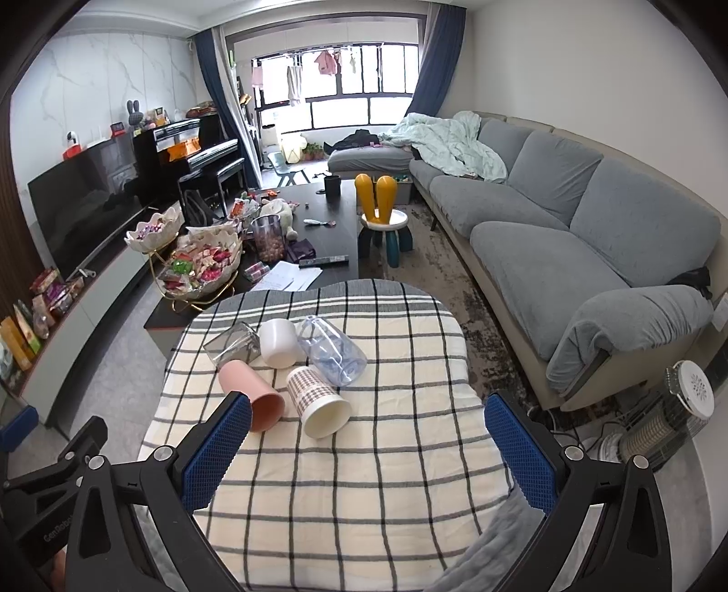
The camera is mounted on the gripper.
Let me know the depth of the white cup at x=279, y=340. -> 44.3cm
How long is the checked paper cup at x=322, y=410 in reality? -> 10.6cm
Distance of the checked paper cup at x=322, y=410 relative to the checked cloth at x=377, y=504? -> 14.8cm
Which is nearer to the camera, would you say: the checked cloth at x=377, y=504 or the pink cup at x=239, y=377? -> the checked cloth
